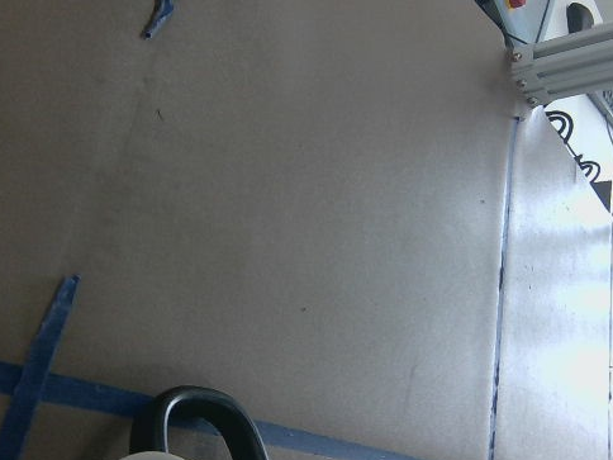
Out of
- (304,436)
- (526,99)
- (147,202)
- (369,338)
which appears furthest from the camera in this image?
(526,99)

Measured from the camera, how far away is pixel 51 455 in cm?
20.5

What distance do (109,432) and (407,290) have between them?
9.19 inches

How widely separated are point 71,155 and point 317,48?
17.7 centimetres

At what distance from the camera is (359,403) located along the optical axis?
349 mm

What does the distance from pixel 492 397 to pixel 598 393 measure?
1.098ft

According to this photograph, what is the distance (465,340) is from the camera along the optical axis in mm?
466

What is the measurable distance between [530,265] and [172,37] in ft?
1.475

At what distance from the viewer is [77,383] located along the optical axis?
0.215m

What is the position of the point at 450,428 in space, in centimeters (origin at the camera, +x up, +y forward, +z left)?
(-14.6, 43.4, -10.5)

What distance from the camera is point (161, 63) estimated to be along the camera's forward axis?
25.7cm

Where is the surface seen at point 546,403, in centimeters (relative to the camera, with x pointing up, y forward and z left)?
(-17.5, 59.7, -24.1)

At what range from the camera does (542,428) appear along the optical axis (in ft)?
1.909

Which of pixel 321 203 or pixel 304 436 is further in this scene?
pixel 321 203

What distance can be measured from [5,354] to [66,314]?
2.5 cm

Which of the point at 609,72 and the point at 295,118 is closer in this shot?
the point at 295,118

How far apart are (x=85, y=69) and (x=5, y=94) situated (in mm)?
35

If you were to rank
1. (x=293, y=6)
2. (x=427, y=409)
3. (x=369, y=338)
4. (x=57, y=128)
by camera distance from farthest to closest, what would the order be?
(x=427, y=409)
(x=369, y=338)
(x=293, y=6)
(x=57, y=128)

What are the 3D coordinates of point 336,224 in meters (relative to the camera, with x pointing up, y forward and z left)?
(0.003, 0.347, -0.017)

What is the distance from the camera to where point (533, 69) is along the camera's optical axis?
573 millimetres

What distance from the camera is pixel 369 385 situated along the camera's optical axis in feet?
1.176

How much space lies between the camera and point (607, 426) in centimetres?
76.3

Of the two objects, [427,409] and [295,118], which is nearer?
[295,118]
